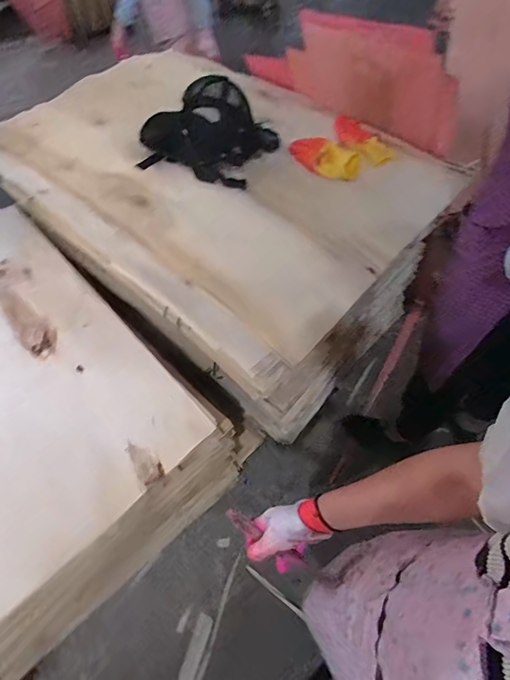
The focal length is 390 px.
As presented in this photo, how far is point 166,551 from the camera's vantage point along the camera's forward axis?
1.33 m

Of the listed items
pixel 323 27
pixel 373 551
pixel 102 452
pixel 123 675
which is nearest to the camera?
pixel 373 551

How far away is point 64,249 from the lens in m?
1.30

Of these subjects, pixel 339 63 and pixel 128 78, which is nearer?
pixel 339 63

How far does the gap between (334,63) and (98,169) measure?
74.0 cm

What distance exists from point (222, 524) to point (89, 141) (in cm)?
137.2

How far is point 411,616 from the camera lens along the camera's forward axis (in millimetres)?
366

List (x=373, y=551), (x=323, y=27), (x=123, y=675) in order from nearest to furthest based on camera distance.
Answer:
(x=373, y=551), (x=323, y=27), (x=123, y=675)

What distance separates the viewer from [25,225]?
141.2 cm

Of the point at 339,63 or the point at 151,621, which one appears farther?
the point at 151,621

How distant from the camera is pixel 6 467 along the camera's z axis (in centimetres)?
89.6

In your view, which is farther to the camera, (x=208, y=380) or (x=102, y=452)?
(x=208, y=380)

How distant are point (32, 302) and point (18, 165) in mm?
405

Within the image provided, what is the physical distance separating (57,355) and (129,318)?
0.40 metres

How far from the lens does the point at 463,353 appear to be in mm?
1151

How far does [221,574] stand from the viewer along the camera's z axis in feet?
4.60

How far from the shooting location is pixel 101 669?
47.44 inches

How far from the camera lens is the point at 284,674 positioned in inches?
47.98

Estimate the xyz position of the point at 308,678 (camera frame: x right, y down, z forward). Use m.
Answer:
(0.167, 1.058, 1.207)

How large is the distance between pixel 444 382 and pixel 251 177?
90.2cm

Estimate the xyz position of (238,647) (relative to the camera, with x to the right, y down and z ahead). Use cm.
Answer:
(-5.3, 100.3, 126.0)

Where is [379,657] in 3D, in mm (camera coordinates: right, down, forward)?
(148, 377, 458)

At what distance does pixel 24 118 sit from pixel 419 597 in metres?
1.56
